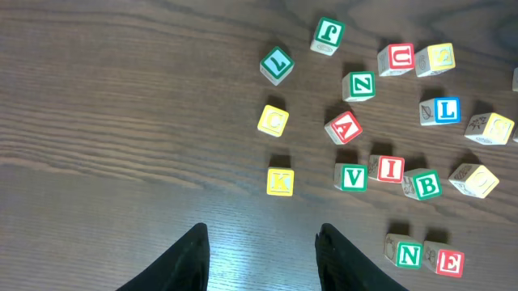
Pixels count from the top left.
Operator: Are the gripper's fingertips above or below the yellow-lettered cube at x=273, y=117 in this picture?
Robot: below
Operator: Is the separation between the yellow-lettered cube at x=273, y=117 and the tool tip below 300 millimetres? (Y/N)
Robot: Y
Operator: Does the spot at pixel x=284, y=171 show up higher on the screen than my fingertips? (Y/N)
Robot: Y
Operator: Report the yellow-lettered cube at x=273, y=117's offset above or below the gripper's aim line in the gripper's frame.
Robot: down: 33 millimetres
